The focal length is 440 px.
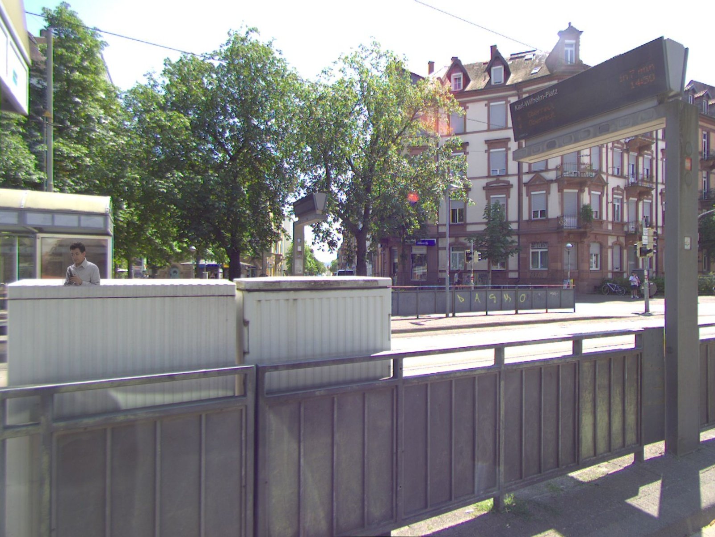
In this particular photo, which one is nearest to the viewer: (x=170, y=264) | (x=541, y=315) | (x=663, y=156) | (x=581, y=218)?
(x=663, y=156)

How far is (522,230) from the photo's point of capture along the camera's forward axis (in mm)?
33407

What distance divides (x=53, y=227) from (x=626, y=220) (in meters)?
38.2

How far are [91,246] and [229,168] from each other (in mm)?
10365

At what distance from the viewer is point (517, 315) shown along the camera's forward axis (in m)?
13.5

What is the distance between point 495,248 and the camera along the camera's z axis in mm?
30017

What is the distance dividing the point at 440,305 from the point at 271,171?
11949 millimetres

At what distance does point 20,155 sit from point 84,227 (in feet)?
34.6

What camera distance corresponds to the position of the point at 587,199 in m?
32.4

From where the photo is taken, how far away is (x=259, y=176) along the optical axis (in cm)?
2084

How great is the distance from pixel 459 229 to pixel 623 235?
1319 centimetres

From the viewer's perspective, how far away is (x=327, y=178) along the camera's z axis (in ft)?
72.2

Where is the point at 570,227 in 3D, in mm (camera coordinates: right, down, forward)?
(15471, -2867, 30848)

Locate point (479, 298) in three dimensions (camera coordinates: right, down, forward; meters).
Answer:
(4.23, 0.99, 14.92)

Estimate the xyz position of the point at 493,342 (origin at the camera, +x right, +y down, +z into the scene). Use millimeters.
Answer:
(2944, 1534, 9314)

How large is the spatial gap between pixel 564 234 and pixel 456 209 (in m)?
11.3

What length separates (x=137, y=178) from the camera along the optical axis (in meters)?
16.6

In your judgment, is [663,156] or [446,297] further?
[446,297]

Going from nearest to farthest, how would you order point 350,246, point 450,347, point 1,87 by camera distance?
point 1,87
point 450,347
point 350,246

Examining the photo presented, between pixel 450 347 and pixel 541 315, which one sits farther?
pixel 541 315

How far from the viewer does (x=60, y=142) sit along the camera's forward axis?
20428mm

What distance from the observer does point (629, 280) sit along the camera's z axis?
28946mm

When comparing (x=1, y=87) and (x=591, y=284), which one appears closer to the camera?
(x=1, y=87)
